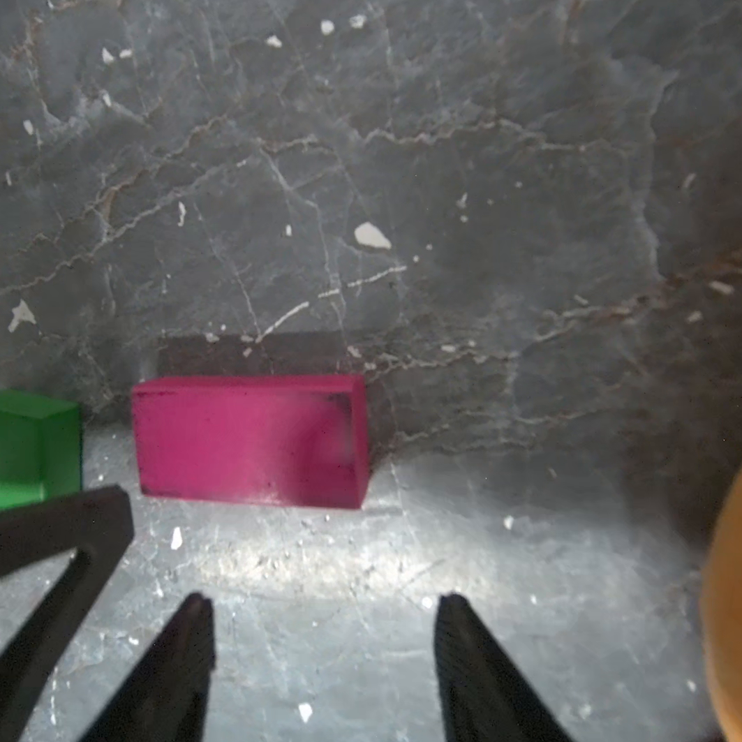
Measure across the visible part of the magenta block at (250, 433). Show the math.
True size ≈ 2.9 cm
Edges: (250, 377), (250, 502)
Apparent size = 502 − 377 = 125 px
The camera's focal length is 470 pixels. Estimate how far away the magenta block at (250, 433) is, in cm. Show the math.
Distance = focal length × true size ÷ apparent size = 470 × 2.9 ÷ 125 = 10.9 cm
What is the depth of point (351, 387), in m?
0.111
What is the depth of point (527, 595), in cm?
11.9
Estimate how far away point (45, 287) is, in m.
0.143
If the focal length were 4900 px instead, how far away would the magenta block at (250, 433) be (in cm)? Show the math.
Distance = focal length × true size ÷ apparent size = 4900 × 2.9 ÷ 125 = 113.7 cm
